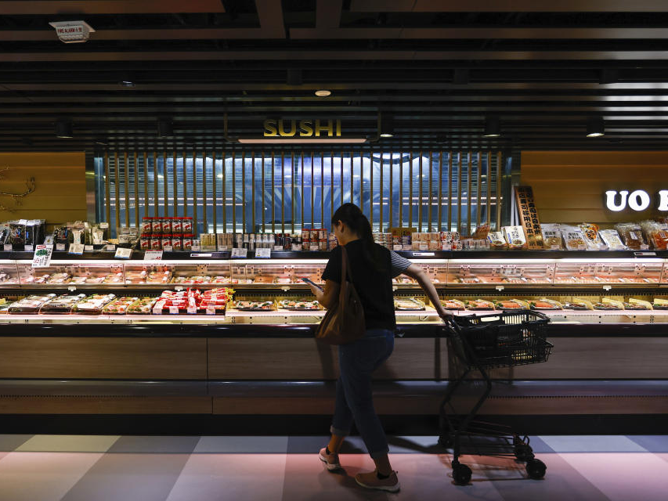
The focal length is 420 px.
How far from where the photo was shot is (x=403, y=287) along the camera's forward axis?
437 centimetres

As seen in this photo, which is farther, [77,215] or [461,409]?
[77,215]

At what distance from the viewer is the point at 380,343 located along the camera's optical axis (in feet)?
8.99

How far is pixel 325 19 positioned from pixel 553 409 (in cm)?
354

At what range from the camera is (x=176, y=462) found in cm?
317

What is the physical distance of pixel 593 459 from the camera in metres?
3.14

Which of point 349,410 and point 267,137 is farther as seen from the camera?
point 267,137

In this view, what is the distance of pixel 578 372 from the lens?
351 centimetres

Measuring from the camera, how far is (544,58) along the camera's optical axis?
3306mm

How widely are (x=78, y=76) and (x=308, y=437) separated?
3.74 m

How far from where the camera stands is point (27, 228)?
4.67m

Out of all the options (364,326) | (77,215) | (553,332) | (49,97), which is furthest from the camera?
(77,215)

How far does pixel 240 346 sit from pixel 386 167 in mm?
6450

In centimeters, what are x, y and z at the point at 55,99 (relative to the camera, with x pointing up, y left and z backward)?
(151, 278, -428)

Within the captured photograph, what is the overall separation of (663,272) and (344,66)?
4021 mm

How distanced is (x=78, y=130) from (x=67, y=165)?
1889mm

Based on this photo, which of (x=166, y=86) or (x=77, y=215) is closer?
(x=166, y=86)

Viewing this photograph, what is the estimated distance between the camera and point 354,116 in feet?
15.6

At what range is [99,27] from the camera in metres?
3.02

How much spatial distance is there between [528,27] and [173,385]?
3.85 m

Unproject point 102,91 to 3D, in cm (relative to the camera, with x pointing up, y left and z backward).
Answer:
(155, 226, -418)

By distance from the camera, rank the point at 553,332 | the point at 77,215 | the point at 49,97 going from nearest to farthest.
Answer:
the point at 553,332 → the point at 49,97 → the point at 77,215

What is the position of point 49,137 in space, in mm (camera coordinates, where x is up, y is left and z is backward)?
(1540, 3862, -5839)
